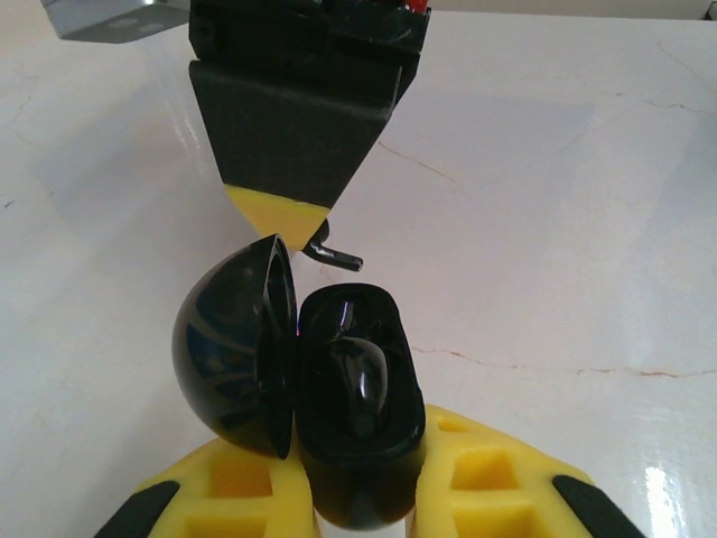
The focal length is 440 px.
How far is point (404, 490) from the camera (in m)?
0.071
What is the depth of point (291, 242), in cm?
16.5
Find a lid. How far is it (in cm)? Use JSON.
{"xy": [248, 370], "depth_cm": 6.8}
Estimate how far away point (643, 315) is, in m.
0.190
